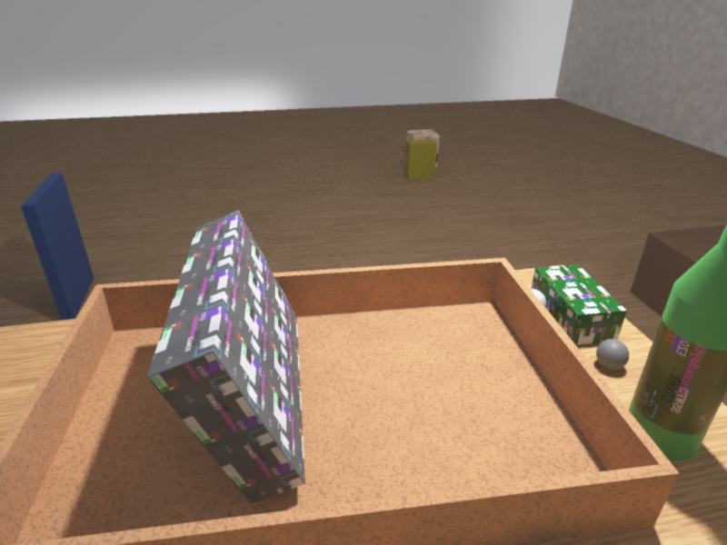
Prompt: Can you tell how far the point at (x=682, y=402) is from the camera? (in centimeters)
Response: 51.0

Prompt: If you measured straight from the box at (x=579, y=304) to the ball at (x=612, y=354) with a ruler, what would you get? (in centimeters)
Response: 8.7

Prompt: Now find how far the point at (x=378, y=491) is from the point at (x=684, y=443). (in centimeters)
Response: 32.6

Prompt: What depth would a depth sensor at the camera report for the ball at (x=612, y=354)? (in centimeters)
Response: 65.2

